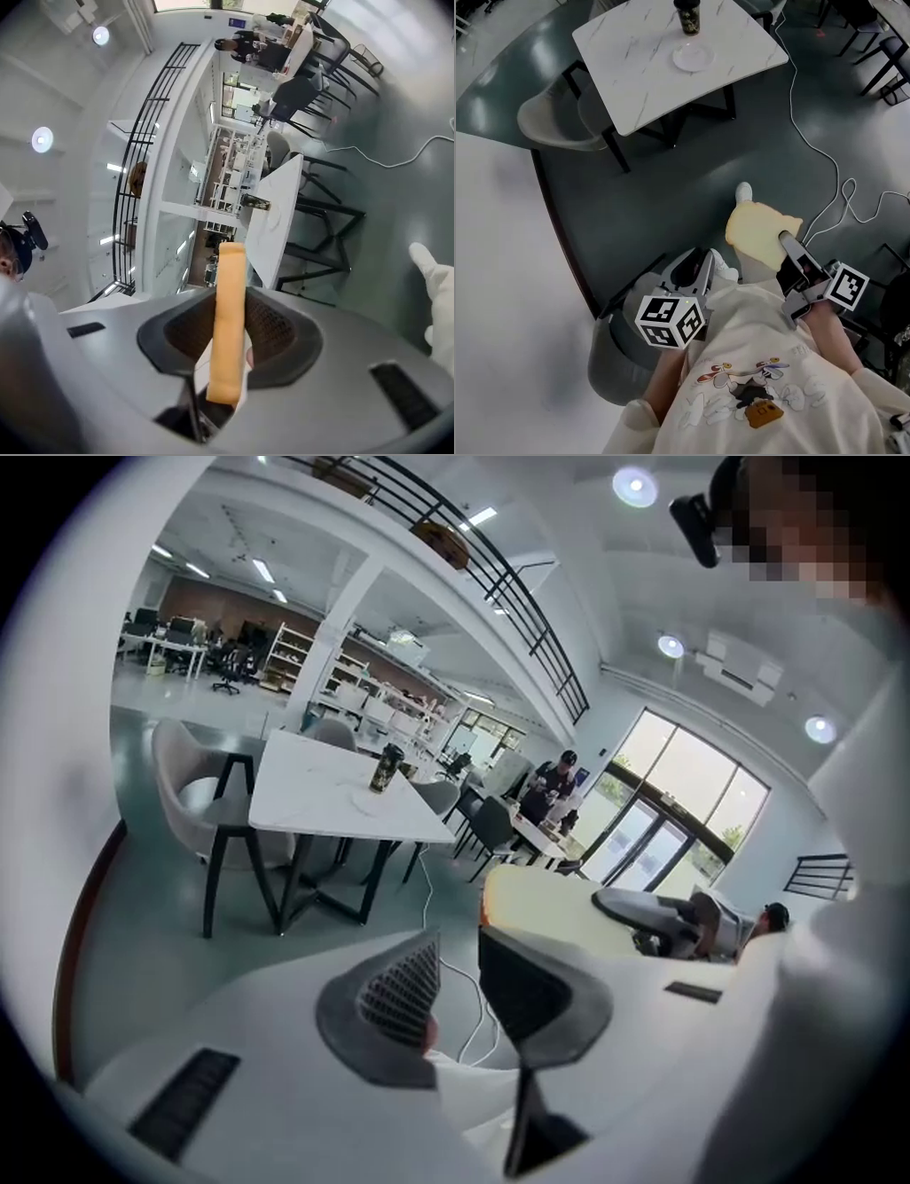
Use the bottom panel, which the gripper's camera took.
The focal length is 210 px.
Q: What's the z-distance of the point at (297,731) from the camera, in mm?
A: 1972 millimeters
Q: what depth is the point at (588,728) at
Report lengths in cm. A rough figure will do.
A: 442 centimeters
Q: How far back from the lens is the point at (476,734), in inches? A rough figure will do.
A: 236 inches
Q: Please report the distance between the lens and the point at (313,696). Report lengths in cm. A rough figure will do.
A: 190 centimeters
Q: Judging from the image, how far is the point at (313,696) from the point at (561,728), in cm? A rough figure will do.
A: 457 centimeters
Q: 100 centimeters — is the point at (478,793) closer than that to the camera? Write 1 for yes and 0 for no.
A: 0
